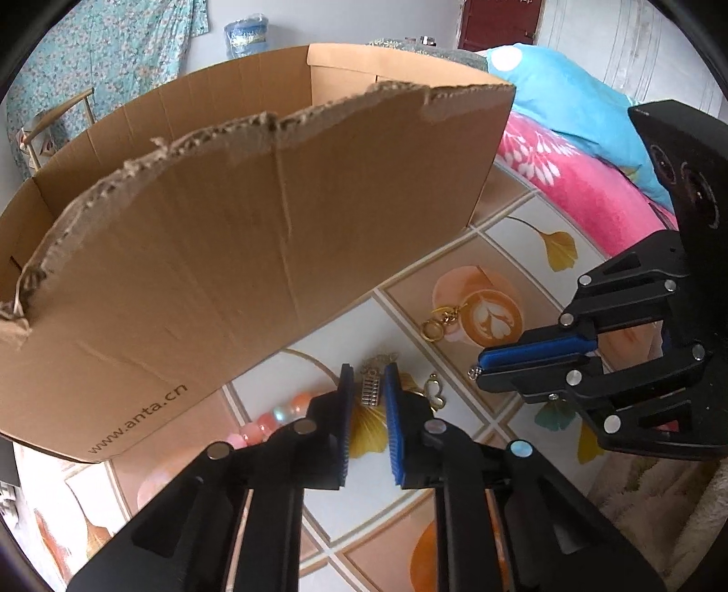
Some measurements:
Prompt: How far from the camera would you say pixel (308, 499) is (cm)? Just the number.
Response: 9.8

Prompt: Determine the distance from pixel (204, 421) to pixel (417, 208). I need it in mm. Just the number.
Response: 145

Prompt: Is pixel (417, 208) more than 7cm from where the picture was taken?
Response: Yes

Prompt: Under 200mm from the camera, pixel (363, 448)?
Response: Yes

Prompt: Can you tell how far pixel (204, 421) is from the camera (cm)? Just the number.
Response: 11.2

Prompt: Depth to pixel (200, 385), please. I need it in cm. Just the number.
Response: 10.8

